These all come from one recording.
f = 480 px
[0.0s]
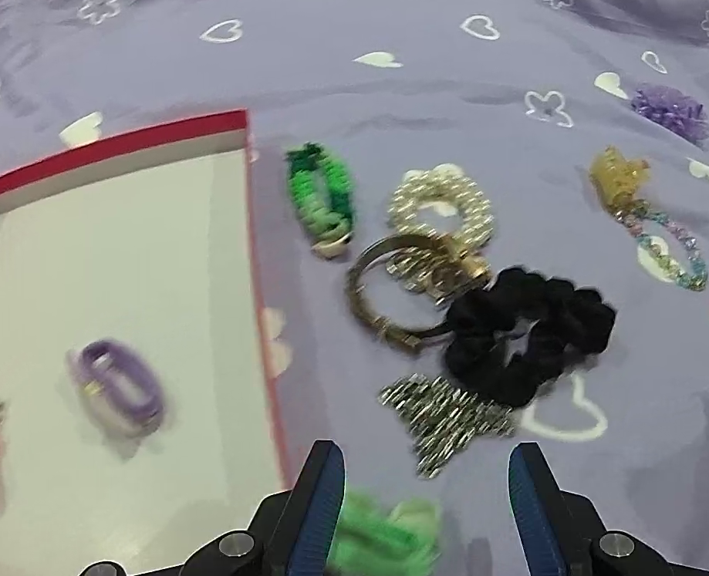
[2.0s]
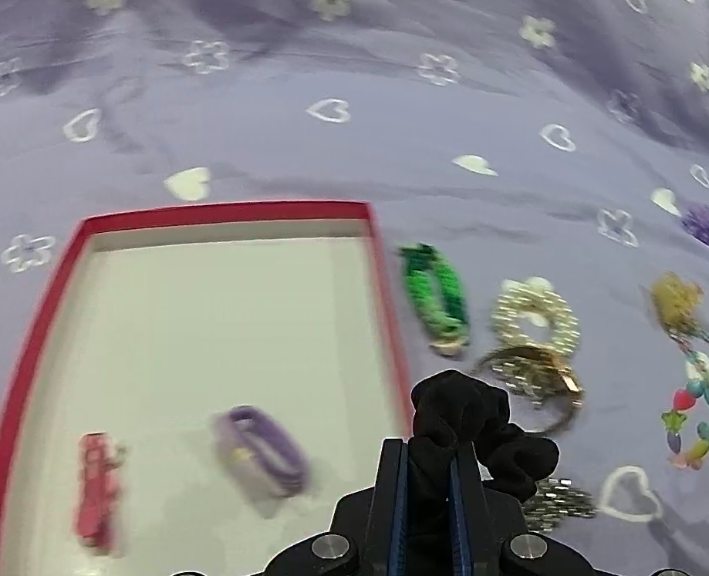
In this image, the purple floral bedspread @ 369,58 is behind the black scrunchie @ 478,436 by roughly 352mm.
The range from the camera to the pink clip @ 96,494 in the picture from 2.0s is 186mm.
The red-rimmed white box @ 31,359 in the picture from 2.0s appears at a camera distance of 226mm.
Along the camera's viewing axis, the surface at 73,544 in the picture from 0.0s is 150mm out.
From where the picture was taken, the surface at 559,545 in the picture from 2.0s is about 69mm away.
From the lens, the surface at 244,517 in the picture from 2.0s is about 197mm away.
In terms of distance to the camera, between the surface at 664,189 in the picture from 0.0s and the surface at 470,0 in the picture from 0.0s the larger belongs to the surface at 470,0 in the picture from 0.0s.
